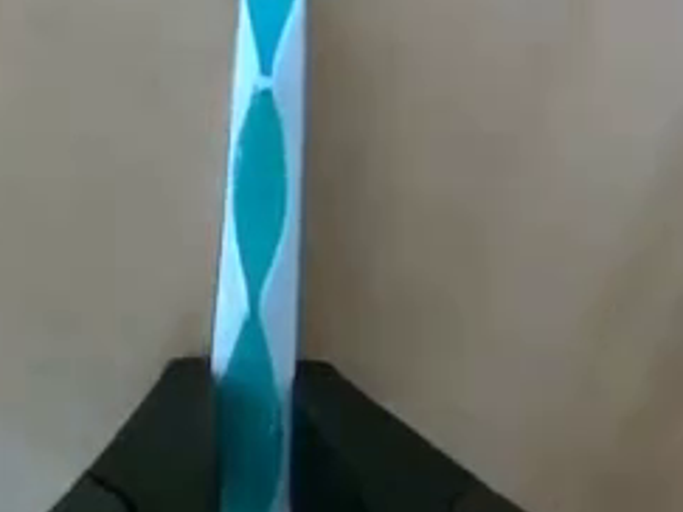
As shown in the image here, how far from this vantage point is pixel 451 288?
0.108 m

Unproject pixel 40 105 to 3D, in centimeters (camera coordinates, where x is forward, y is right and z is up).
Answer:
(9.2, -3.1, 1.6)

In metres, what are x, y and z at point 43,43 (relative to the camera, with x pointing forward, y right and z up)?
(0.090, -0.031, 0.022)

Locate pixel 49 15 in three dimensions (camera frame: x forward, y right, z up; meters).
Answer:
(0.089, -0.030, 0.025)

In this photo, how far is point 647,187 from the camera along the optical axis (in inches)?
4.30

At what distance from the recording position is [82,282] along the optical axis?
0.321 feet

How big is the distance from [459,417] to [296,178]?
0.123 feet

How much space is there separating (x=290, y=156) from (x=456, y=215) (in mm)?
22

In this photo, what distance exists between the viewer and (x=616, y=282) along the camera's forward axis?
0.367ft

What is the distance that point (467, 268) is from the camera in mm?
107

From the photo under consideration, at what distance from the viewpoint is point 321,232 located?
10.2 cm

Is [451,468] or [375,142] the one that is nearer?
[451,468]

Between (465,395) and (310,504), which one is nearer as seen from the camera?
(310,504)

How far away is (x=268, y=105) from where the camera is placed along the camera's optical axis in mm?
92

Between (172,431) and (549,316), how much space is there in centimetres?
4.9

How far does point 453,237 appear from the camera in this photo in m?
0.106

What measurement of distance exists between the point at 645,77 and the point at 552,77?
10mm

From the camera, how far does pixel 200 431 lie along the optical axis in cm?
8.4

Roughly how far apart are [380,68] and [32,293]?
4.5 cm
